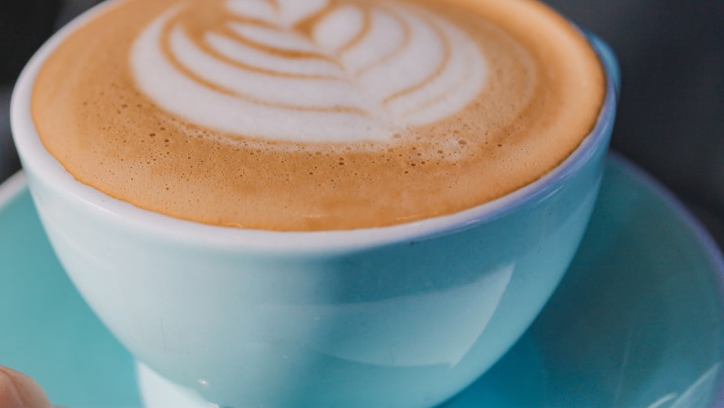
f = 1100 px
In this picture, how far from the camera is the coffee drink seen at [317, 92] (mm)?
174mm
